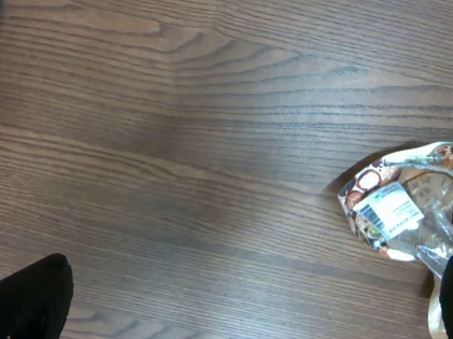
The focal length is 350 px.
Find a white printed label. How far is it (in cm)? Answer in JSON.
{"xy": [390, 209], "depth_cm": 31.1}
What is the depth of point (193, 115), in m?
0.327
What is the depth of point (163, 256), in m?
0.338
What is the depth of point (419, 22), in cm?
32.3
